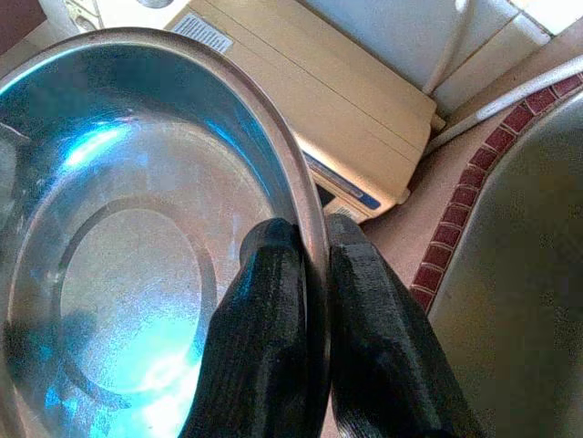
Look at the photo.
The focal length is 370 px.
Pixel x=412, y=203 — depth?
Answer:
37 cm
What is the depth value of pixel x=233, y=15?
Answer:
35 cm
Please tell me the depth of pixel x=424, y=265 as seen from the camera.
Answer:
27 cm
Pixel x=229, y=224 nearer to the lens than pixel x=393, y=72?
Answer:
Yes
